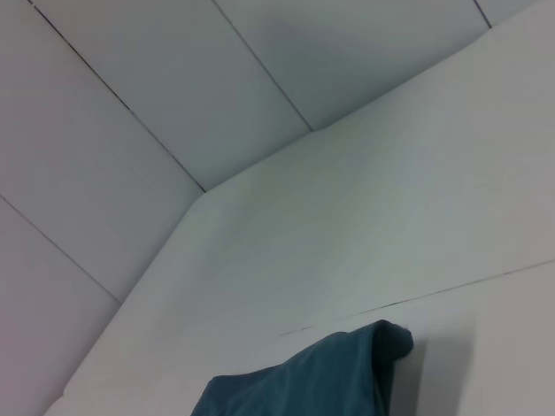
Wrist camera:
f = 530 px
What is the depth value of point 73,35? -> That's 118.4 centimetres.
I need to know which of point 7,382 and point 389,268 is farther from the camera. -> Probably point 7,382.
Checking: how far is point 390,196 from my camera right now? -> The camera is 69.9 centimetres from point 390,196.
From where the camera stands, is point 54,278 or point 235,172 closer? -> I'd say point 54,278.
